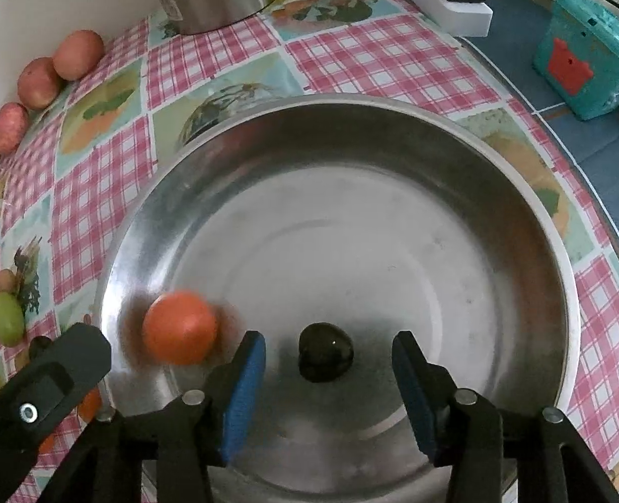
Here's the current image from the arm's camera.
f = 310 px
depth of pixel (x=108, y=195)
Answer in a sentence. Answer: Pixel (x=108, y=195) lies at roughly 19.4 centimetres from the camera.
How far into the scene is pixel (x=173, y=316), counting from the camera? Answer in a sentence. Answer: The camera is separated from pixel (x=173, y=316) by 13.1 centimetres.
Identify the one closer to the camera: pixel (x=520, y=358) or pixel (x=472, y=104). Answer in a sentence. Answer: Measured from the camera, the closer of pixel (x=520, y=358) and pixel (x=472, y=104) is pixel (x=520, y=358).
Need depth of pixel (x=297, y=294) from the camera. Answer in a sentence. Answer: The distance between the lens and pixel (x=297, y=294) is 15.3 centimetres.
Tell me: pixel (x=221, y=349) or pixel (x=472, y=346), which is nearer the camera? Answer in a sentence. Answer: Of pixel (x=221, y=349) and pixel (x=472, y=346), the lower depth value goes to pixel (x=472, y=346).
What's the as-the-crow-flies distance from pixel (x=108, y=195) to pixel (x=173, y=316)? Answer in a sentence. Answer: As the crow flies, pixel (x=108, y=195) to pixel (x=173, y=316) is 13.1 centimetres.
